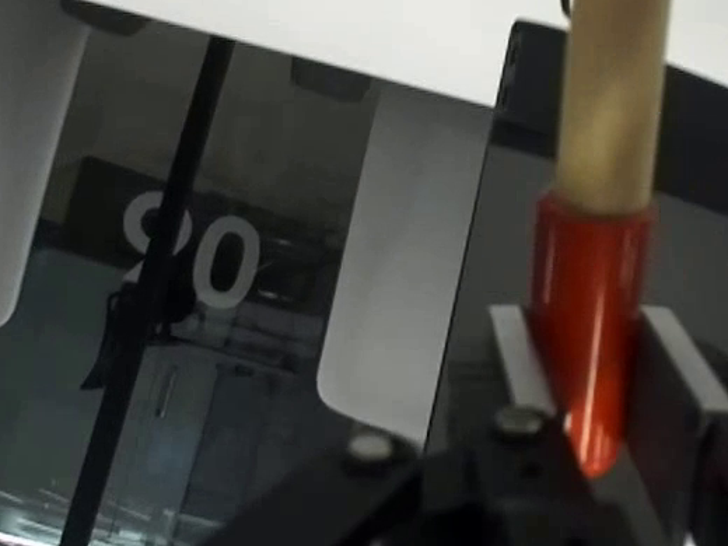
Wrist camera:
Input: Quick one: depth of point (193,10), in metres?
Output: 1.098 metres
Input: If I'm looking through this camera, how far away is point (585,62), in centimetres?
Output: 15.1 centimetres
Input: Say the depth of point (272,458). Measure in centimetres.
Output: 522.7 centimetres
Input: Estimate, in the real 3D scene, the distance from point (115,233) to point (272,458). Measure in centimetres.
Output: 137.0 centimetres
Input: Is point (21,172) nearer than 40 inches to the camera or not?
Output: no
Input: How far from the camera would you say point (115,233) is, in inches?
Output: 197.6 inches
